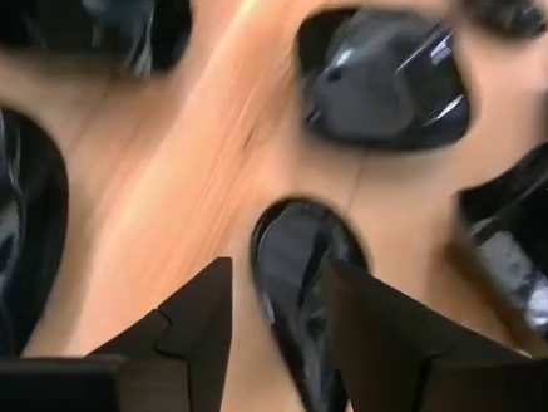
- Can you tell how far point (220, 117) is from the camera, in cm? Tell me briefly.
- That's 18.5cm.
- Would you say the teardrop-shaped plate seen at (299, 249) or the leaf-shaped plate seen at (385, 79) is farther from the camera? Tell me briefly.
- The leaf-shaped plate, I'd say.
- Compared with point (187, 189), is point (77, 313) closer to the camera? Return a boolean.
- true
